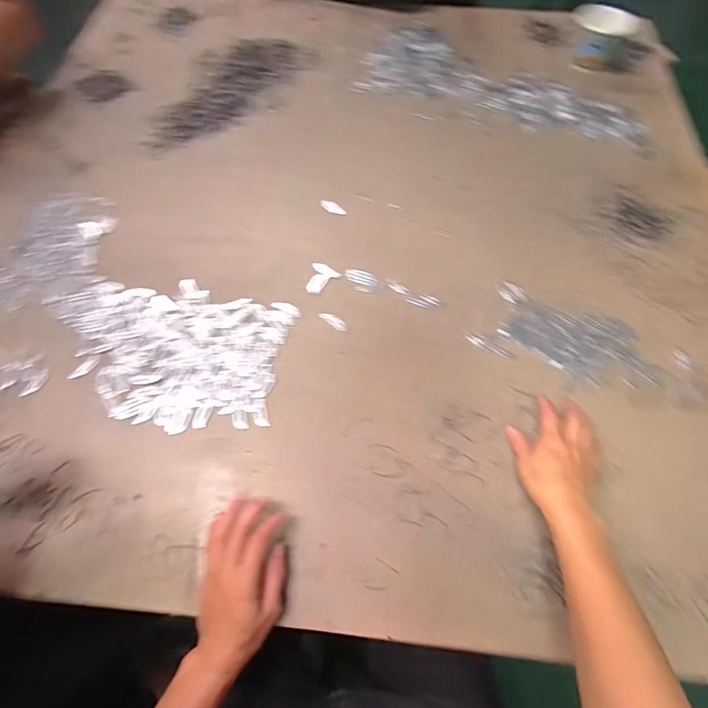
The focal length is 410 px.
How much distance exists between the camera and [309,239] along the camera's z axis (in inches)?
24.78

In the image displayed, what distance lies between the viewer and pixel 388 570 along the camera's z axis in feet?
1.41

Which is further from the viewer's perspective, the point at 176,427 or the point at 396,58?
the point at 396,58

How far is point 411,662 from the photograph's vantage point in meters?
0.45

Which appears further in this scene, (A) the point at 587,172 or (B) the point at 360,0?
(B) the point at 360,0

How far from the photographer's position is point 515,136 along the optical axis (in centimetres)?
72.9

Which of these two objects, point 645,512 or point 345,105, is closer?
point 645,512

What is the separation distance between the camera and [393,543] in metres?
0.44

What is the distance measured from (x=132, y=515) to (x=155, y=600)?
9.2 cm

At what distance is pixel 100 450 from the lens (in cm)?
48.3

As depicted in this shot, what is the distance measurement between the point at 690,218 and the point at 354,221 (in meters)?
0.52

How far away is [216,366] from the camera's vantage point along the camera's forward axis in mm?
530

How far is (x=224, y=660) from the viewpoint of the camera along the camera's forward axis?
0.36 meters

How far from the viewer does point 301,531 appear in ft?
1.45

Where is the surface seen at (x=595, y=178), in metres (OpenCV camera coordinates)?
(0.399, -0.290, 0.675)

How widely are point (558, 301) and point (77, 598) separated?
680 mm

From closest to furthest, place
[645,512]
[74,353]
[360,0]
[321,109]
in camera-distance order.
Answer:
1. [645,512]
2. [74,353]
3. [321,109]
4. [360,0]

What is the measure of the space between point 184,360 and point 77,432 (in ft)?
0.49

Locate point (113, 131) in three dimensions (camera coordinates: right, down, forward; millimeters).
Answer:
(-470, -434, 796)

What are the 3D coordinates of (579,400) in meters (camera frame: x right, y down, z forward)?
(0.283, 0.058, 0.512)

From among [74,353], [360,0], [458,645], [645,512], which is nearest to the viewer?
[458,645]

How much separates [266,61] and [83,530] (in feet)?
2.85

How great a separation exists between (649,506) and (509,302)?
0.29 m
